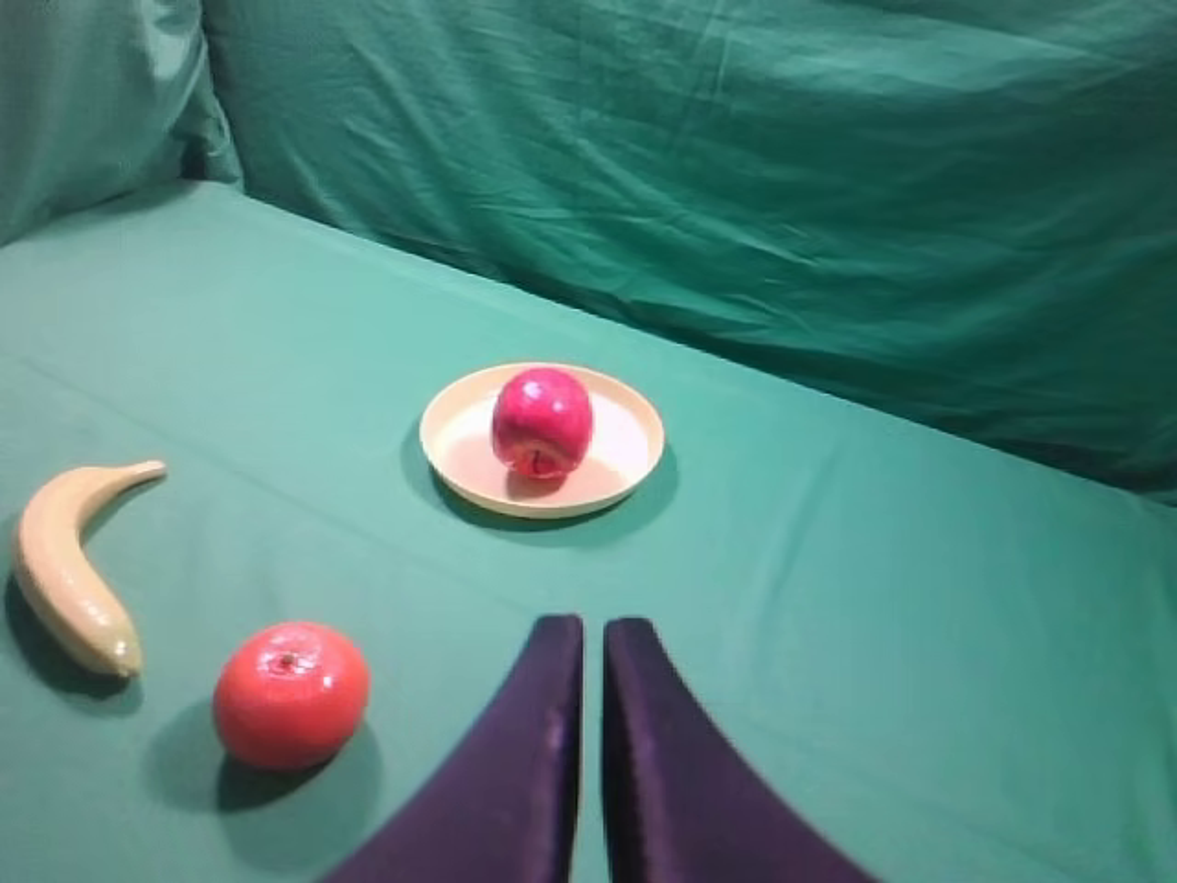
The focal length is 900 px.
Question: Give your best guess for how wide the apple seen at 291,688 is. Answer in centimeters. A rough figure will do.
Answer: 7 cm

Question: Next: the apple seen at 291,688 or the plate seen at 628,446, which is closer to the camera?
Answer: the apple

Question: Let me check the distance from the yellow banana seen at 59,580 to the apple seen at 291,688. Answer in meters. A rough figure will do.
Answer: 0.16 m

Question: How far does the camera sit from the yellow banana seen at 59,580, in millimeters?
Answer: 496 mm

